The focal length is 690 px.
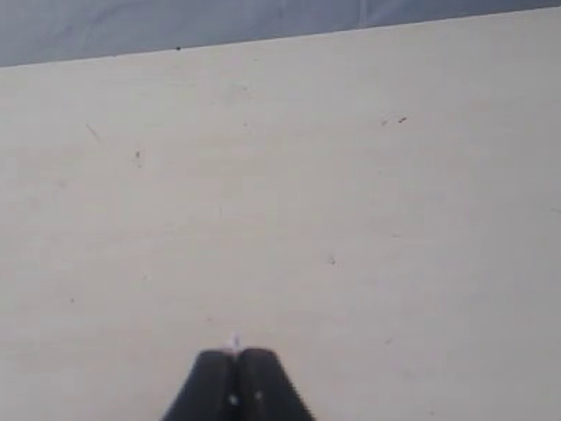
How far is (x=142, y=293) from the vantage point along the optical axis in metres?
0.392

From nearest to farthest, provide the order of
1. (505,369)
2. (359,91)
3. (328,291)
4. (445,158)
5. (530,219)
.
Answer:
(505,369)
(328,291)
(530,219)
(445,158)
(359,91)

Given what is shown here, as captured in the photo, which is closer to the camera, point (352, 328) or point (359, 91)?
point (352, 328)

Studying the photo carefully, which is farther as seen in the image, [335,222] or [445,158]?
[445,158]

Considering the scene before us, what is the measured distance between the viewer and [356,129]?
20.71 inches

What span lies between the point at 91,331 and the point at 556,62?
439mm

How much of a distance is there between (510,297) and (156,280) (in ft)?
0.636

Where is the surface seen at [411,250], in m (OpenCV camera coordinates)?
(0.076, 0.023, 0.408)

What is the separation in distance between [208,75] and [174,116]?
7.6 centimetres

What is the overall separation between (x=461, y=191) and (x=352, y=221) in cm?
7.5

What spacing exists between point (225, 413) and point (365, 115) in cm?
46.7

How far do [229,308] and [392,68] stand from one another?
0.314 meters

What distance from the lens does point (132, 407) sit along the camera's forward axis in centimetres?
32.6

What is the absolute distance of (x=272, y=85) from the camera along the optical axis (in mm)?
595

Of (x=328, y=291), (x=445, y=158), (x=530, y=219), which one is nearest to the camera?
(x=328, y=291)

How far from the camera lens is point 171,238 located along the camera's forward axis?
16.98 inches

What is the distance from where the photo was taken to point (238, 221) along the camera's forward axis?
0.442 meters

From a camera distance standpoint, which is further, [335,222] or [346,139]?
[346,139]

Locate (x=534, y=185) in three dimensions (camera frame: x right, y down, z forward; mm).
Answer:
(160, -16, 453)

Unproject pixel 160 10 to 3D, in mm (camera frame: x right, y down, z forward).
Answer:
(-140, -232, 808)

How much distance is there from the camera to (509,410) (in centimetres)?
31.6

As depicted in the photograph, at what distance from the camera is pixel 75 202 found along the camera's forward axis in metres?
0.470

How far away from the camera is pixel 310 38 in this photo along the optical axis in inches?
26.41
